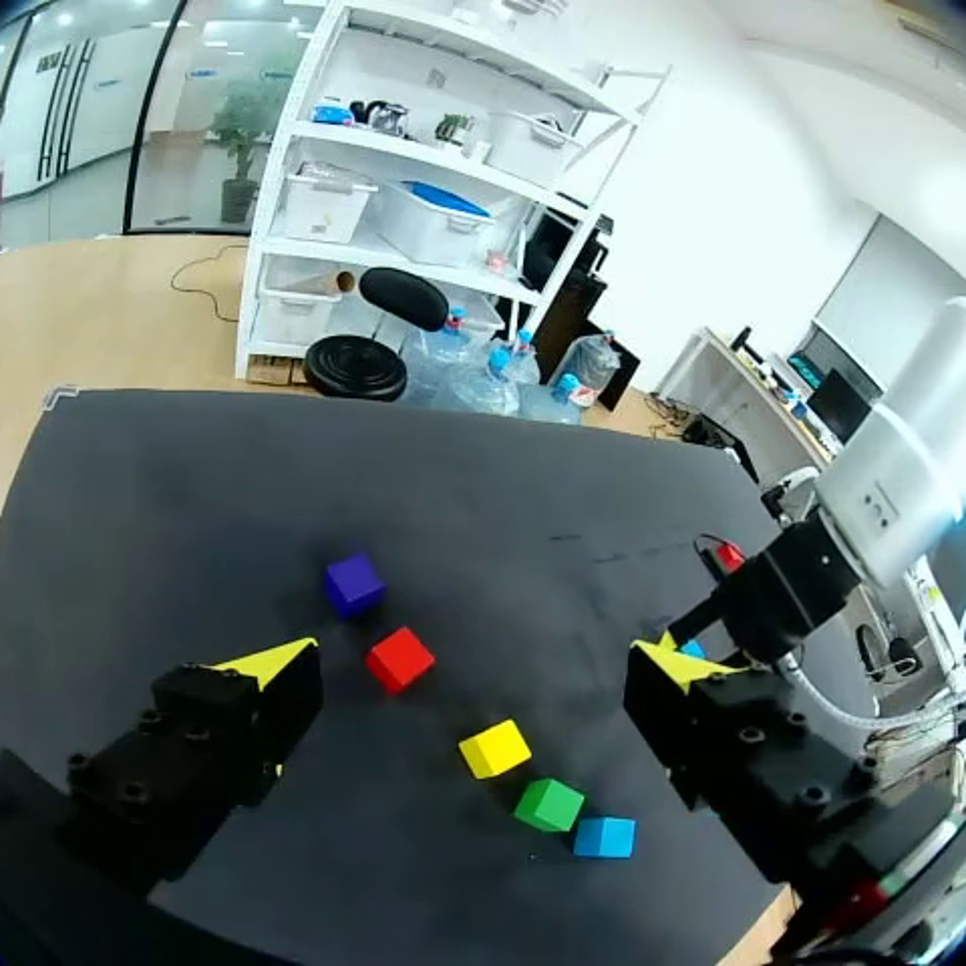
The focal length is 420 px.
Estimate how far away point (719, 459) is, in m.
0.784
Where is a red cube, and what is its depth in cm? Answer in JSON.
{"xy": [401, 659], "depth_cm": 24.8}
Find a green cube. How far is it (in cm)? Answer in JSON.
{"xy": [548, 806], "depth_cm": 21.1}
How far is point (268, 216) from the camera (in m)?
0.987
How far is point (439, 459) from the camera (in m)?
0.427
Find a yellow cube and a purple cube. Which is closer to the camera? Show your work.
Yellow cube: at (496, 749), depth ≈ 22.8 cm
Purple cube: at (353, 582), depth ≈ 27.0 cm
Comparison: 22.8 < 27.0
Answer: yellow cube
